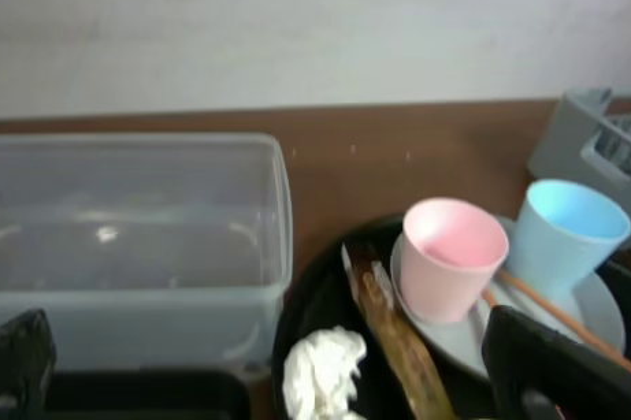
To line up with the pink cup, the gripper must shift right.
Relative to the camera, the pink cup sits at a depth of 0.369 m.
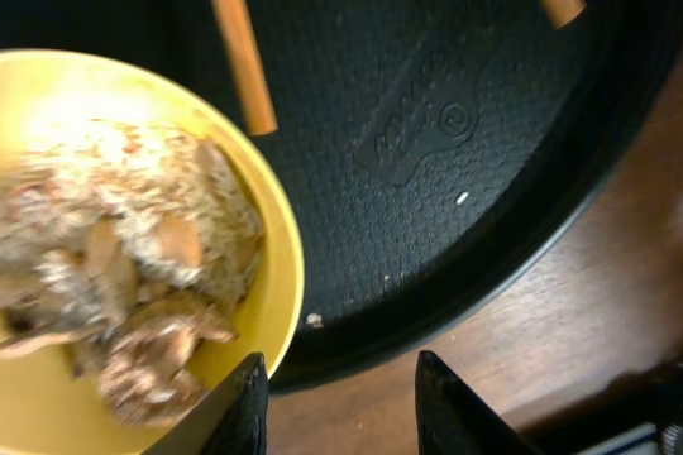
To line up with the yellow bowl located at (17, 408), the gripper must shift left.
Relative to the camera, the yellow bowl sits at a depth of 0.130 m.
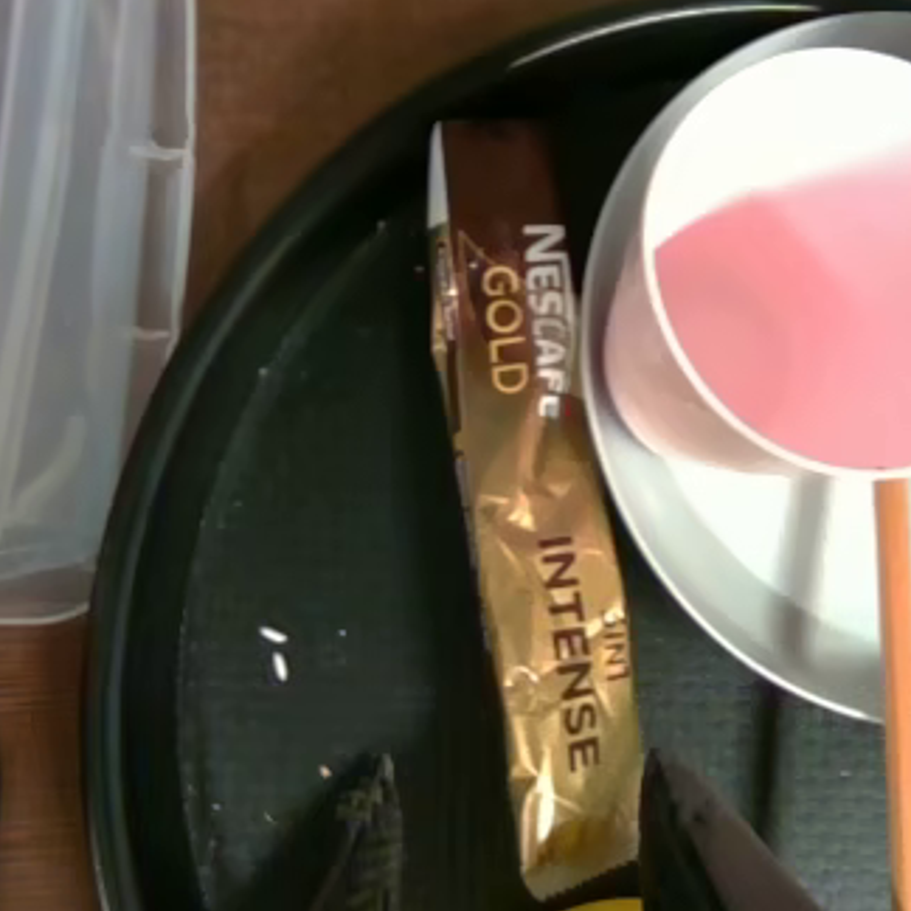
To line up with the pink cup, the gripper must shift right.
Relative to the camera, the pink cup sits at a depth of 0.183 m.
